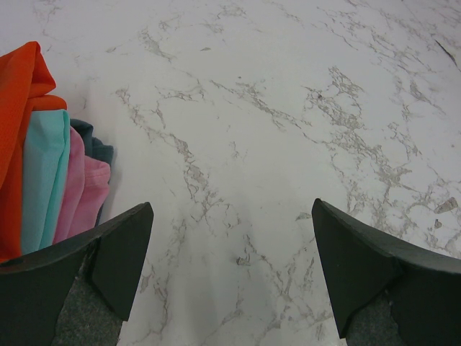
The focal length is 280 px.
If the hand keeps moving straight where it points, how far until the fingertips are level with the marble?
5.9 inches
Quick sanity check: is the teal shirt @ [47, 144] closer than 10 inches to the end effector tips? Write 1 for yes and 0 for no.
1
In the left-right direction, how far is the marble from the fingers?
Right 0.4 inches
